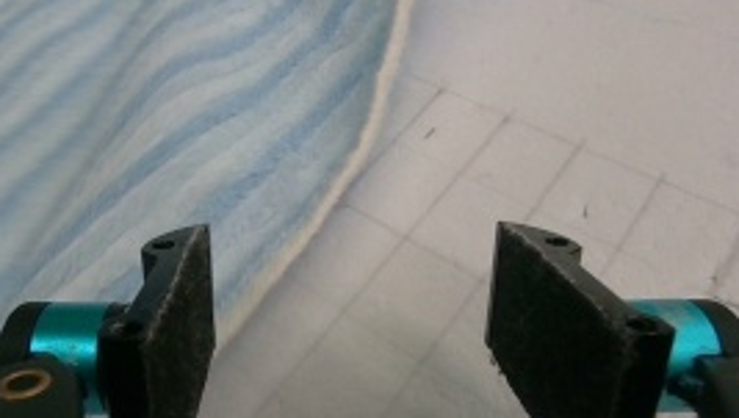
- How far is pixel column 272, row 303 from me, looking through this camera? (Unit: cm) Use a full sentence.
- The camera sees pixel column 272, row 303 at a depth of 12.9 cm.
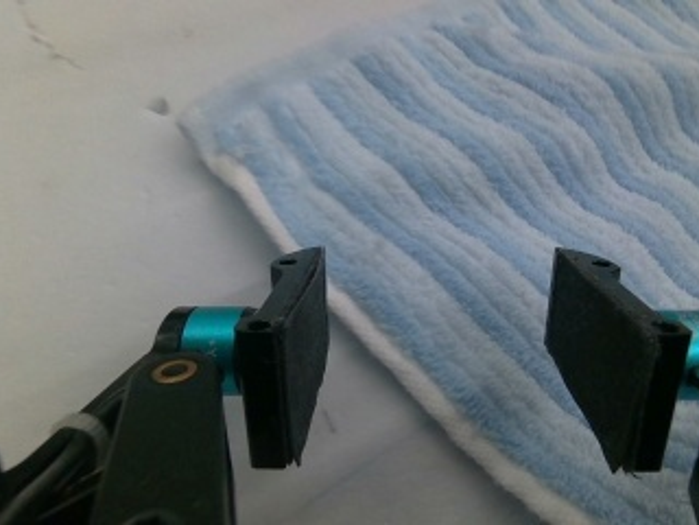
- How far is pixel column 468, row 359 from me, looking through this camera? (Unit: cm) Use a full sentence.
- The camera sees pixel column 468, row 359 at a depth of 11.6 cm.
